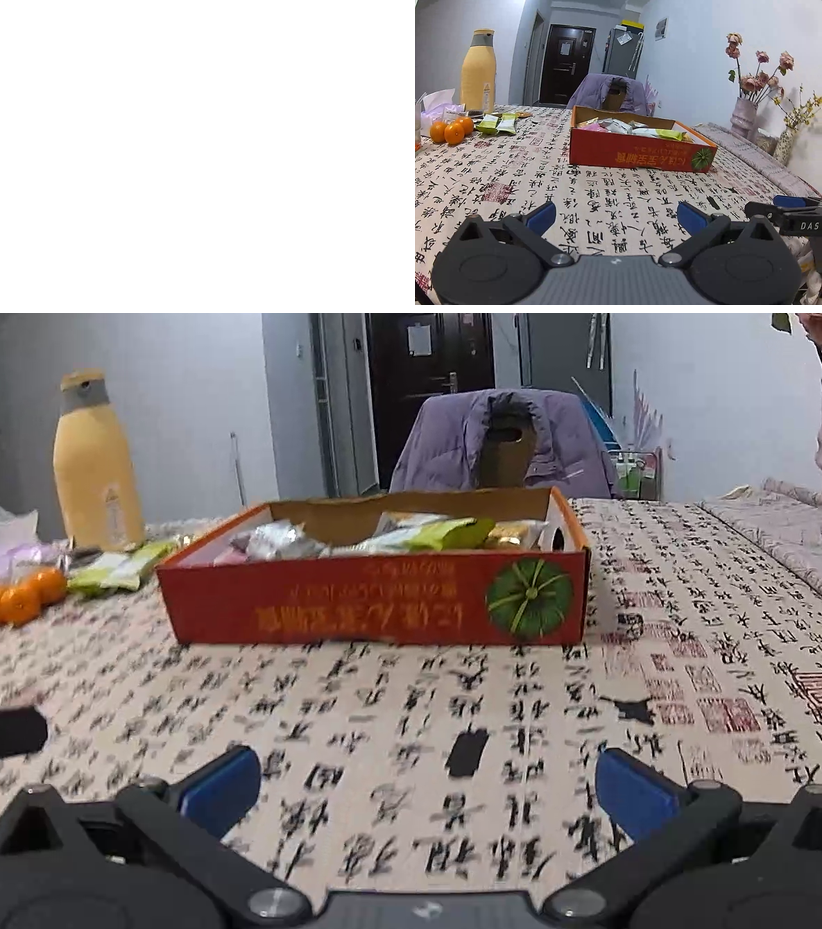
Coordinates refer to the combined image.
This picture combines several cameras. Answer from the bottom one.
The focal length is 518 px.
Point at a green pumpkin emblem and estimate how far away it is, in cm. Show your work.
Position in the image: (527, 599)
Edge pixels: (505, 634), (555, 562)
Size in pixels = sqrt((555 - 505)^2 + (634 - 562)^2) = 88 px
Real size: about 6.1 cm
Depth = focal length * real size / size in pixels = 518 * 6.1 / 88 = 35.9 cm
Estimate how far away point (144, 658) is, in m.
0.381
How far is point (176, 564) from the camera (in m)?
0.391
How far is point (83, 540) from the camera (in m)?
0.671
